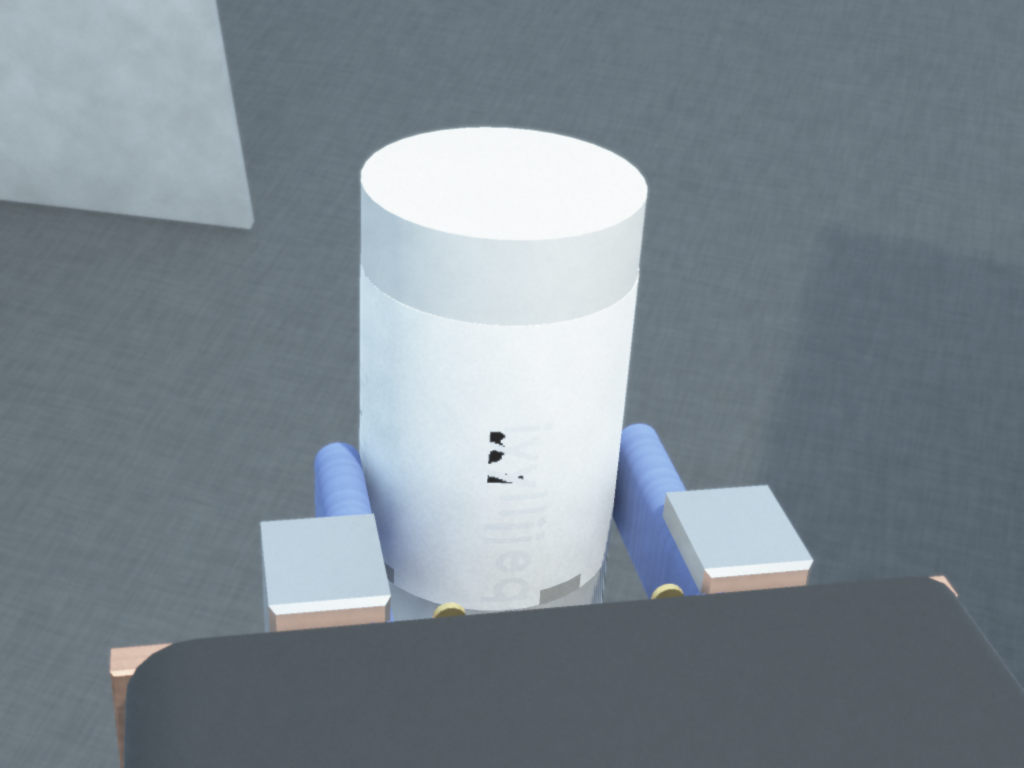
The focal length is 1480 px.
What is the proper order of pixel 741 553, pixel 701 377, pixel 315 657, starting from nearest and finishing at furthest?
1. pixel 315 657
2. pixel 741 553
3. pixel 701 377

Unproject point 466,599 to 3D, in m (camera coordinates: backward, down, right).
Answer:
(-0.263, 0.038, -0.008)

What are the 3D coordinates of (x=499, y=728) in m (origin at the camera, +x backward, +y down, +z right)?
(-0.195, 0.045, -0.002)

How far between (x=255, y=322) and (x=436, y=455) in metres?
1.32

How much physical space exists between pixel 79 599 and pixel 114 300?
0.39m

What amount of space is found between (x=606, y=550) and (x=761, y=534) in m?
0.04

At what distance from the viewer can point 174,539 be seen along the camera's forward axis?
1.35 m

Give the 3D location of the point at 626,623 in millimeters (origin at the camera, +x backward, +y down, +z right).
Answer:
(-215, 35, 17)

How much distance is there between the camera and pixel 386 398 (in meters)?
0.25

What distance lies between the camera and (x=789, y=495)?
138.0cm

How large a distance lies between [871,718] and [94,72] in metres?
1.46

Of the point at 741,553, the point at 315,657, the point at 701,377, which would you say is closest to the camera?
the point at 315,657

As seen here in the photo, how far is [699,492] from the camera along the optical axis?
0.831 feet

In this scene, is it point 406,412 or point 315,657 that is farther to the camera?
point 406,412

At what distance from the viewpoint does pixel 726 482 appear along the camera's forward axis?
1.39 meters

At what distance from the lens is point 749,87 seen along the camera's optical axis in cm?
182.6

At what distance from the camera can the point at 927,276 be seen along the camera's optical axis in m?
1.59

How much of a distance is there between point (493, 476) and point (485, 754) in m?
0.07

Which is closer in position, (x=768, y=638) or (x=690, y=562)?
(x=768, y=638)

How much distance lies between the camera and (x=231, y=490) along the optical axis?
4.560ft

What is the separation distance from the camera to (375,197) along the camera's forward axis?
23.8 cm

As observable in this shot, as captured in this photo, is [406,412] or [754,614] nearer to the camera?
[754,614]

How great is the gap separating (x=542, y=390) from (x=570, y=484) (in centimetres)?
2.2
